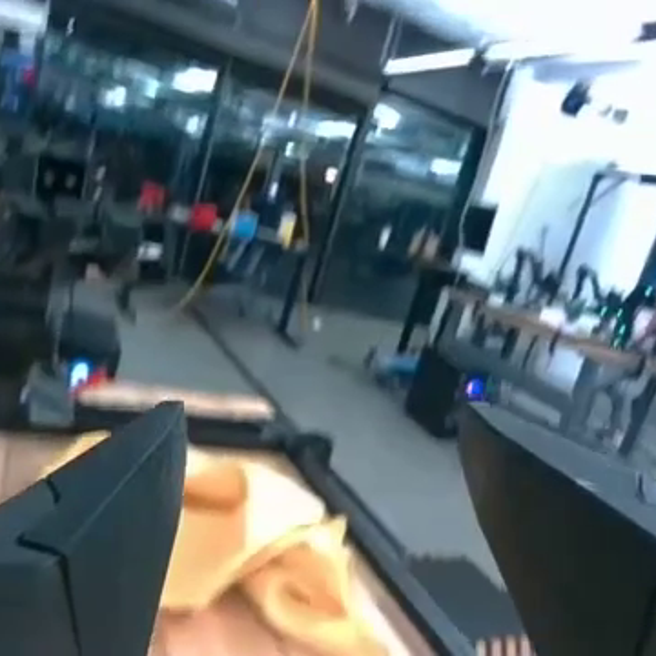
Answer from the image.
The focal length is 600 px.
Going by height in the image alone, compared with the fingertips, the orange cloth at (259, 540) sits lower.
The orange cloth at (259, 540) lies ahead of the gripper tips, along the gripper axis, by 0.303 m.
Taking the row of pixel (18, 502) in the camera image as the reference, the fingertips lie above it.
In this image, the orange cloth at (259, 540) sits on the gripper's left.
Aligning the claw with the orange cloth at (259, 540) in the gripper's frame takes 0.031 m to the left and 0.285 m down.
